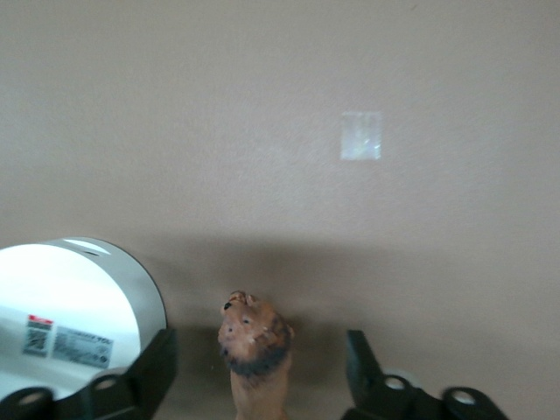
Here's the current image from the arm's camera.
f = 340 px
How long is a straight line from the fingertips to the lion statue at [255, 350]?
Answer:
~1.8 centimetres
